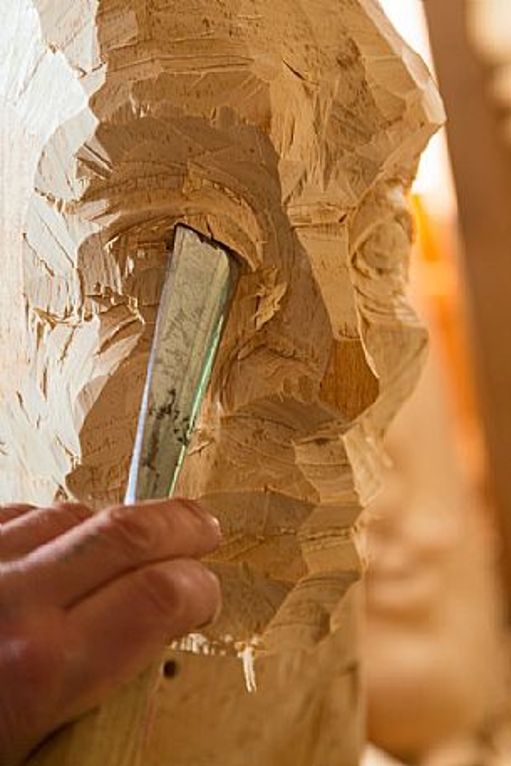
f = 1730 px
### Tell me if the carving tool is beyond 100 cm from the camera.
nope

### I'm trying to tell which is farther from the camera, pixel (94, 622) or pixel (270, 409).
pixel (270, 409)

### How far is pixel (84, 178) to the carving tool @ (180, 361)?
approximately 8.3 cm

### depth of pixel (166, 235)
approximately 58.5 cm

